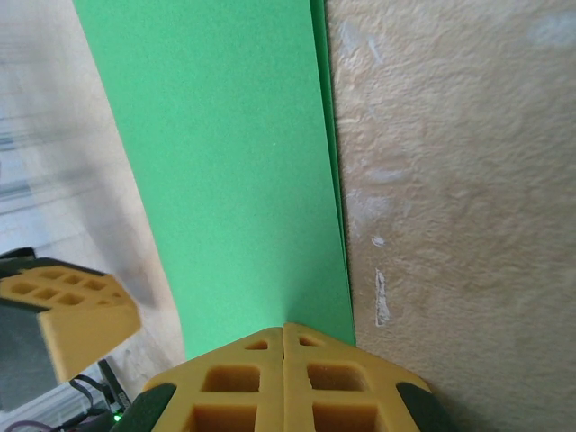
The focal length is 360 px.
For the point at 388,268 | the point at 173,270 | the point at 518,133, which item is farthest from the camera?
the point at 173,270

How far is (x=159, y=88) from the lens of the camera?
0.332 feet

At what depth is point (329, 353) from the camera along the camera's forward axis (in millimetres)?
75

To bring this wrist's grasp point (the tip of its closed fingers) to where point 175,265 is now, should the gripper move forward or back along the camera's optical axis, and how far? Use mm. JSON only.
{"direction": "forward", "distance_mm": 49}

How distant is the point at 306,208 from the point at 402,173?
23 mm

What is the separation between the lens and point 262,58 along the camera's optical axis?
2.61 inches

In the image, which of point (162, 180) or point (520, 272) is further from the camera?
point (162, 180)

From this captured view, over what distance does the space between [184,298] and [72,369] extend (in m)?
0.068

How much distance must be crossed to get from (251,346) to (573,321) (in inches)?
2.31

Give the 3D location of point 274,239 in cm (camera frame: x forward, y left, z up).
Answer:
(8.3, 0.3, -0.6)

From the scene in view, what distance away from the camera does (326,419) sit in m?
0.059

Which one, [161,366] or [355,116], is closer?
[355,116]

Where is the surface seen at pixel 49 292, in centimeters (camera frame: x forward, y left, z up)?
(17.1, 11.6, -3.9)

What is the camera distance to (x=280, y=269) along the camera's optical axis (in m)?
0.085

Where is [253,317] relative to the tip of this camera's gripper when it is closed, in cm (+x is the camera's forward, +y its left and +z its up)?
(1.1, 1.0, 0.3)

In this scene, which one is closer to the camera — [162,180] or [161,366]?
[162,180]

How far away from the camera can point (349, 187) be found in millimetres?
62

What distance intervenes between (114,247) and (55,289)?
4.7 cm

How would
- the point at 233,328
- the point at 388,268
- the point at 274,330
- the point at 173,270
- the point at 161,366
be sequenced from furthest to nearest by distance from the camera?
1. the point at 161,366
2. the point at 173,270
3. the point at 233,328
4. the point at 274,330
5. the point at 388,268

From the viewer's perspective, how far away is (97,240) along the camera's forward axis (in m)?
0.250

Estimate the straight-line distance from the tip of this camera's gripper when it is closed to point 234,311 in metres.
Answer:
0.026

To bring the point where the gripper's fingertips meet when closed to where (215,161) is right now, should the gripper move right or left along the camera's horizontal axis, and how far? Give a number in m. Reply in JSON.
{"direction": "left", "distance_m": 0.019}

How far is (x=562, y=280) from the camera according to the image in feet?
0.138

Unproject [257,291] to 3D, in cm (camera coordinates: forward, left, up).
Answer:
(9.7, 0.8, -2.1)

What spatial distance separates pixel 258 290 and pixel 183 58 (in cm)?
6.2

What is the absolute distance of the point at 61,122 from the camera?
0.213m

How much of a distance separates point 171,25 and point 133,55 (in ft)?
0.092
